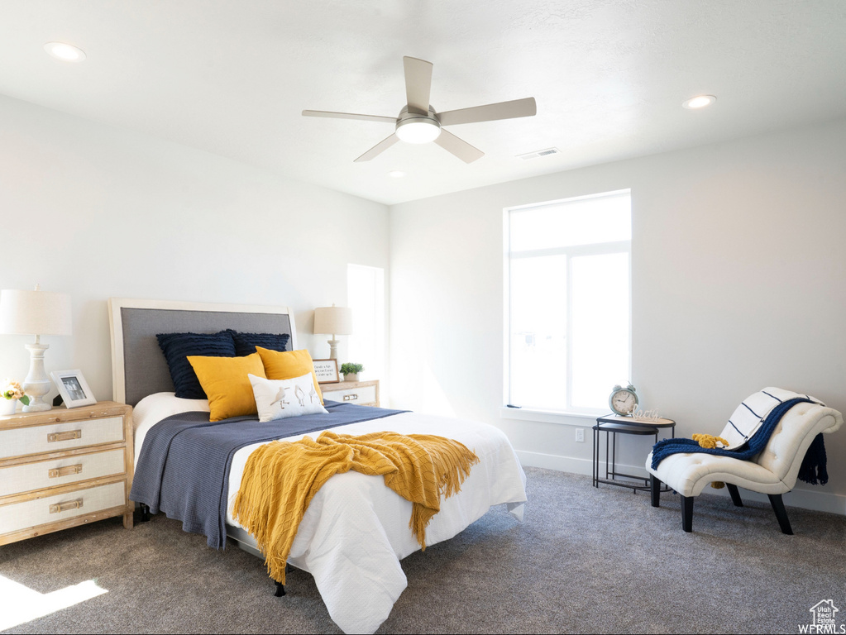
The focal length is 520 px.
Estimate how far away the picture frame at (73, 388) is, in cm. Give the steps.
Edge pixels: (50, 373), (96, 402)
Actual size ≈ 34.0 cm
Size in pixels = √((96 - 50)² + (402 - 373)²) = 54 px
Depth = focal length × actual size / size in pixels = 520 × 34.0 / 54 = 327.4 cm
